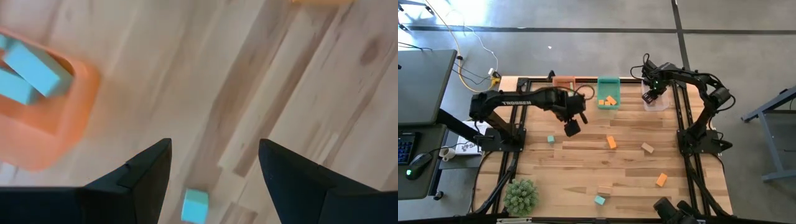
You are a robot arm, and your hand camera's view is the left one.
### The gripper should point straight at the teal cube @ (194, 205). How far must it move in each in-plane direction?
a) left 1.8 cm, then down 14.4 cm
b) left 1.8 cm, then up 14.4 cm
a

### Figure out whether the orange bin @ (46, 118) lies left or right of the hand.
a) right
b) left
b

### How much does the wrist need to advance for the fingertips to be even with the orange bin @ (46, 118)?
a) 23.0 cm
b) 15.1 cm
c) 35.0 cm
b

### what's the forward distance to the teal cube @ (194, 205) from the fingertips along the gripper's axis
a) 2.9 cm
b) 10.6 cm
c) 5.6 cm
b

